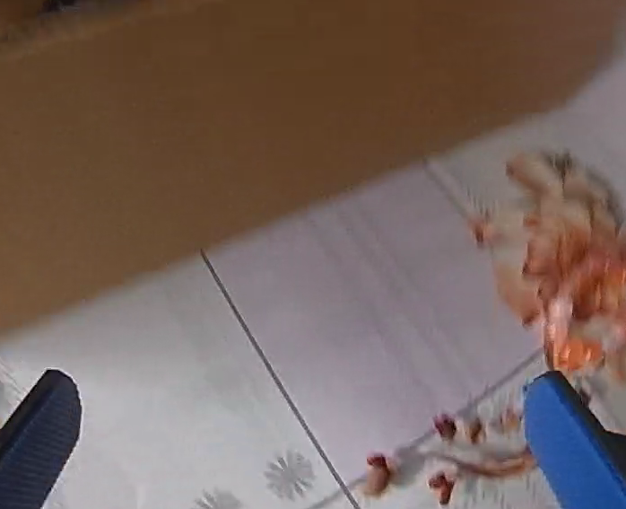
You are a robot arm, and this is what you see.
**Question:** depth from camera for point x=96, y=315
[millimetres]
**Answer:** approx. 173 millimetres

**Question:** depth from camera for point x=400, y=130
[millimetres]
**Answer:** approx. 197 millimetres

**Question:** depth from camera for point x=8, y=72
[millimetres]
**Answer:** approx. 96 millimetres

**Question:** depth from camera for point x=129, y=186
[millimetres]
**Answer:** approx. 146 millimetres

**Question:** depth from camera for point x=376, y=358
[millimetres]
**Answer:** approx. 181 millimetres

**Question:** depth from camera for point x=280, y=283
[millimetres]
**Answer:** approx. 190 millimetres

